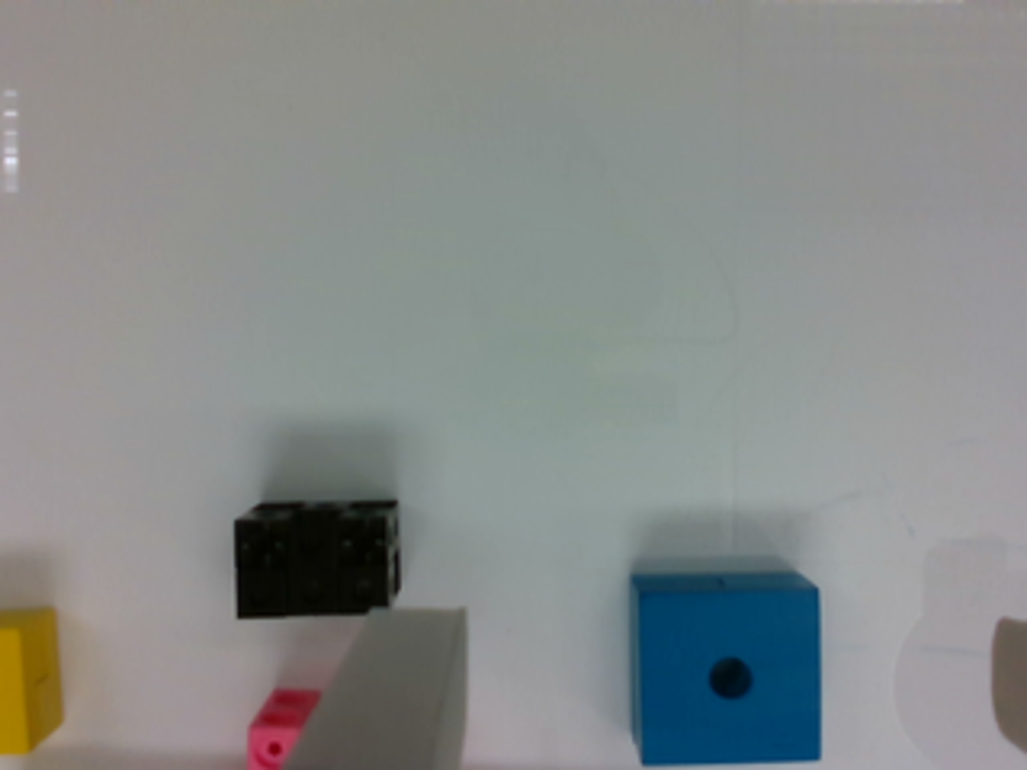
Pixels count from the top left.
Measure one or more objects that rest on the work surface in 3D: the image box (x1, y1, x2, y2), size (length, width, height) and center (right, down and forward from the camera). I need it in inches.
black block: [234, 500, 401, 619], [2.4, 1.6, 1.5], [-3.0, 2.6, 15.4] in

